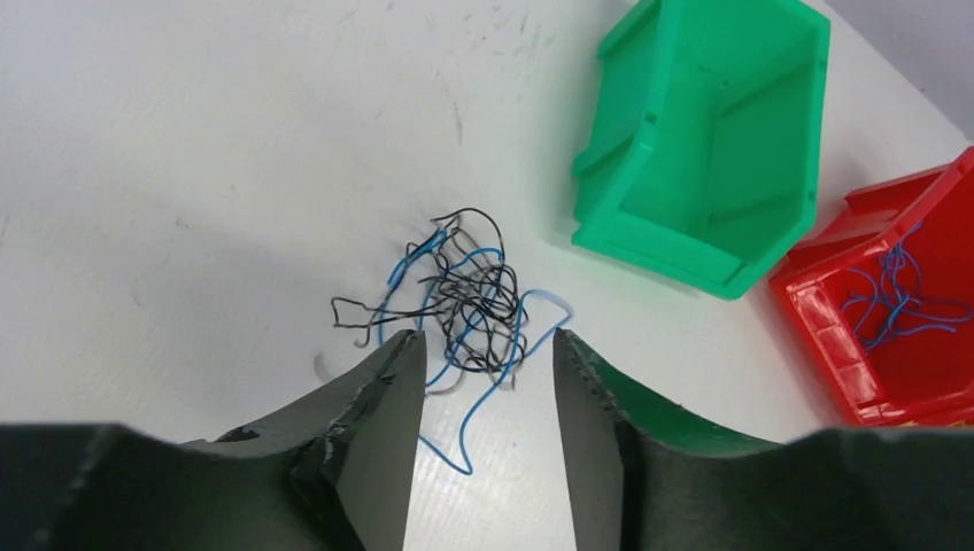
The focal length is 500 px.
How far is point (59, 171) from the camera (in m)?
0.223
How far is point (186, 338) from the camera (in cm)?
23.1
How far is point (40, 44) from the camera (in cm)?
22.8
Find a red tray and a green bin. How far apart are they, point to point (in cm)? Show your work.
Red tray: at (901, 383), depth ~ 35.7 cm
Green bin: at (695, 169), depth ~ 35.2 cm
Offset in the image plane ~ 21.9 cm
Depth offset = 35.7 - 35.2 = 0.5 cm
Straight-line distance = sqrt(offset in the image plane**2 + depth offset**2) = sqrt(21.9**2 + 0.5**2) = 21.9 cm
